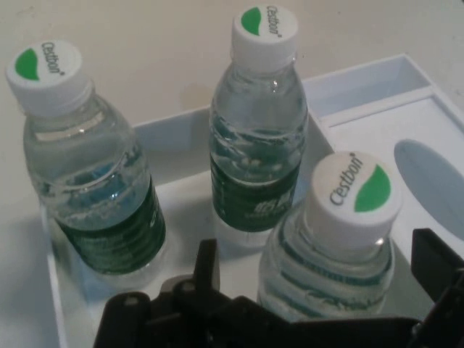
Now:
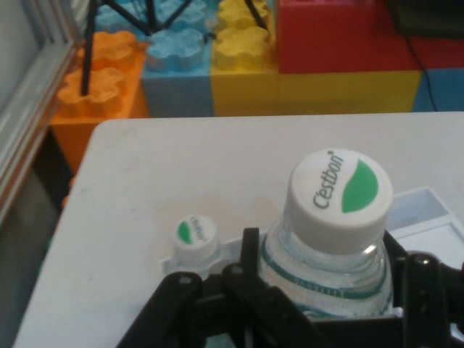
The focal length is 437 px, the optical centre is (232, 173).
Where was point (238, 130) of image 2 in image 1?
[167, 11]
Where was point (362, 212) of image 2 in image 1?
moved
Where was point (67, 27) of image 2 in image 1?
out of view
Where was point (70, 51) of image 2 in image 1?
out of view
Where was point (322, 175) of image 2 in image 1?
moved
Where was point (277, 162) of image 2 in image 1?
[215, 46]
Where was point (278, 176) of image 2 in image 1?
[216, 63]
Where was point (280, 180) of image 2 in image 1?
[218, 68]
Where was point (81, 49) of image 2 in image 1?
out of view
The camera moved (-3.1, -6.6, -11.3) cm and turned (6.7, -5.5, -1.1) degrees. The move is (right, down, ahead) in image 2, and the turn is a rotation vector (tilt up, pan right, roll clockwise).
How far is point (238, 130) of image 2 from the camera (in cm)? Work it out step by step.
Same point in image 1: (167, 11)
Lens distortion: small
Corrected for the turn = (167, 11) rotated by (-6.7, 5.5, 1.1) degrees = (213, 67)
Disparity in y = 67 − 130 = -63 px
Pixels from centre = 67 − 173 = -106 px
Depth = (focal length × move down − pixels from centre × move ahead) ÷ disparity = (437 × (-6.6) − (-106) × (-11.3)) ÷ (-63) = (-2884.2 − 1197.8) ÷ (-63) = -4082 ÷ (-63) = 64.8 cm
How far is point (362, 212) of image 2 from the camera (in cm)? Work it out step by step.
Same point in image 1: it moved, so can't triangulate
Depth ≈ 13.7 cm
